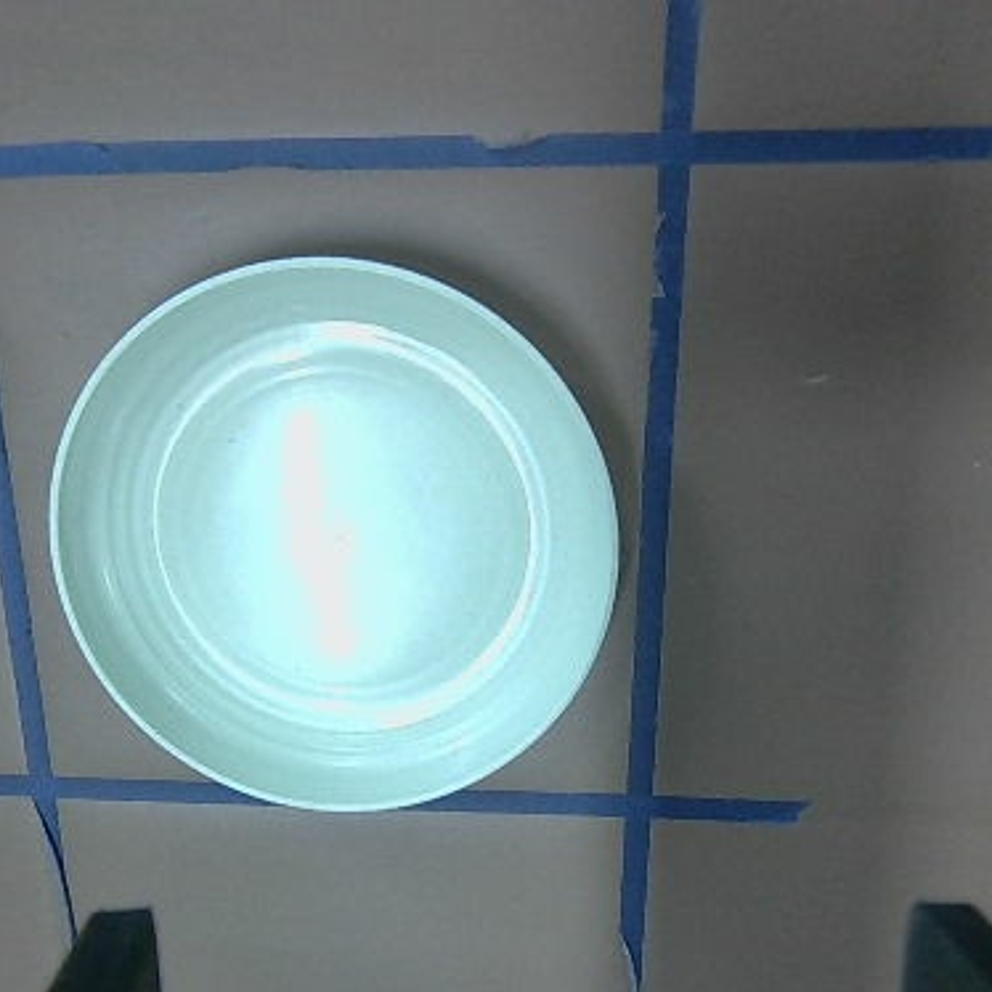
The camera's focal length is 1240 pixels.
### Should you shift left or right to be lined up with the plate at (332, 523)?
left

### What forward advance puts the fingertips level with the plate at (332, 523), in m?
0.289 m

